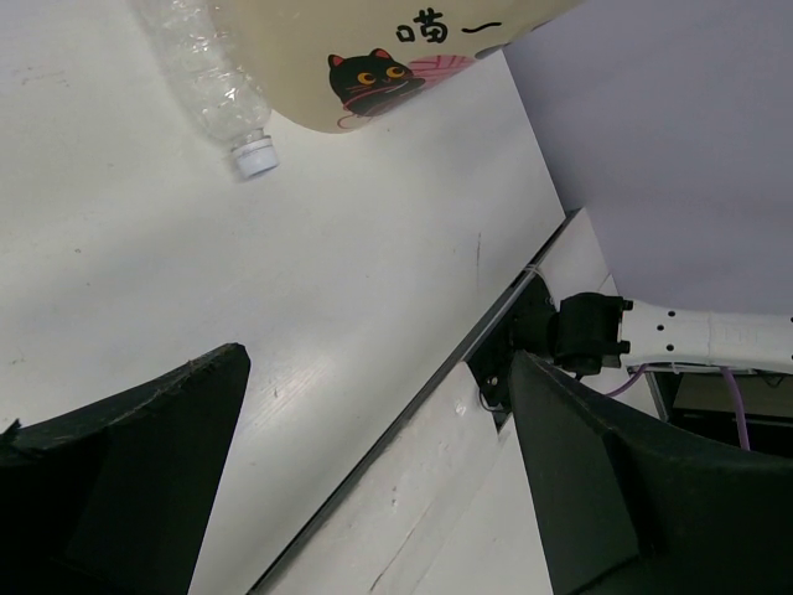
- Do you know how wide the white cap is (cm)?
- That'd be about 3.0 cm.
